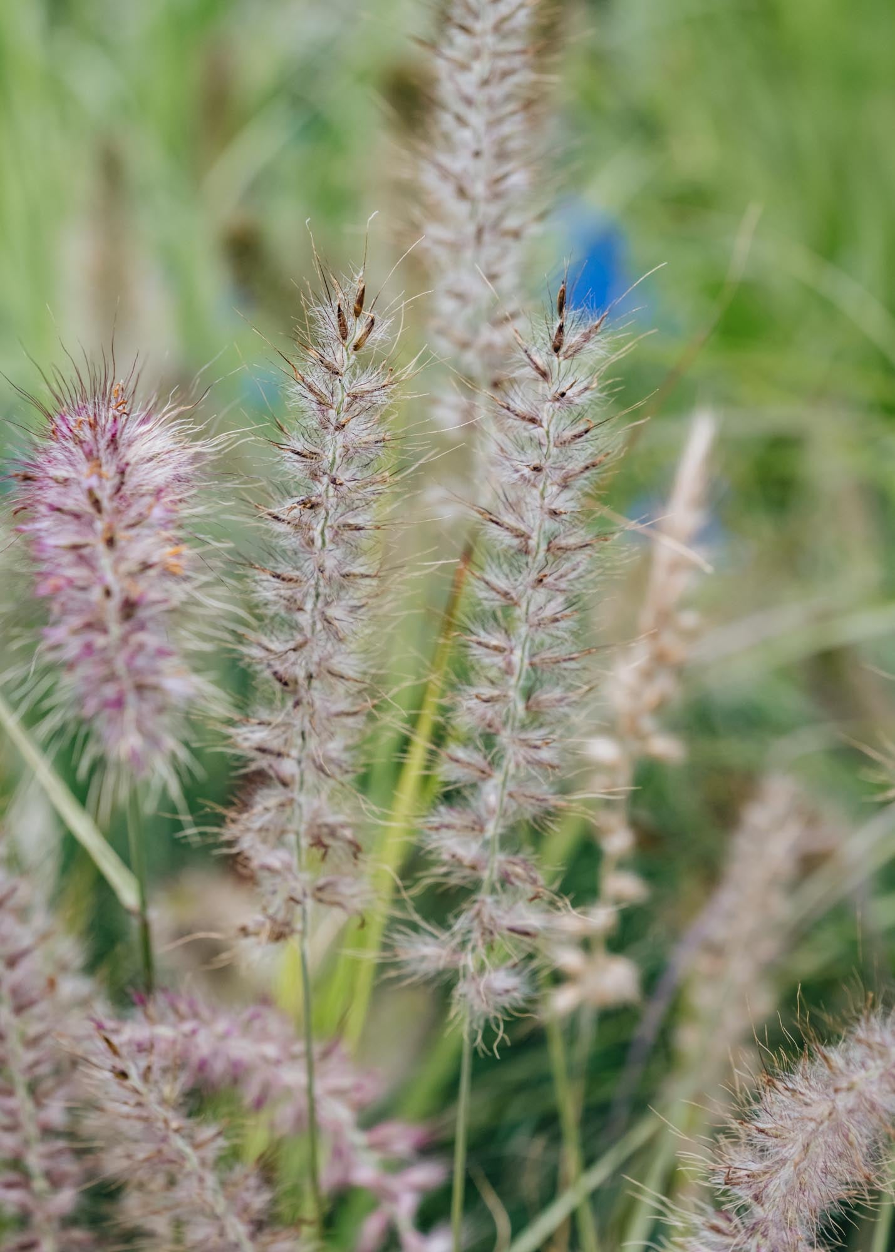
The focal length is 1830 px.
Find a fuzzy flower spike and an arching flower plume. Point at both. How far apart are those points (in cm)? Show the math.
Fuzzy flower spike: at (520, 665), depth ≈ 25.7 cm
Arching flower plume: at (317, 612), depth ≈ 24.9 cm
Offset across the image ≈ 2.9 cm
Depth offset = 25.7 − 24.9 = 0.8 cm
Total distance = √(offset across the image² + depth offset²) = √(2.9² + 0.8²) = 3.0 cm
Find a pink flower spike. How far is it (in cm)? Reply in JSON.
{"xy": [117, 563], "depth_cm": 25.3}
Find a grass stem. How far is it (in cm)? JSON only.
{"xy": [311, 1078], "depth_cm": 26.4}
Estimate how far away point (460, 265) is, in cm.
32.1
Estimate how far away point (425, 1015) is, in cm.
40.9
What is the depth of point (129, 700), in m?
0.27
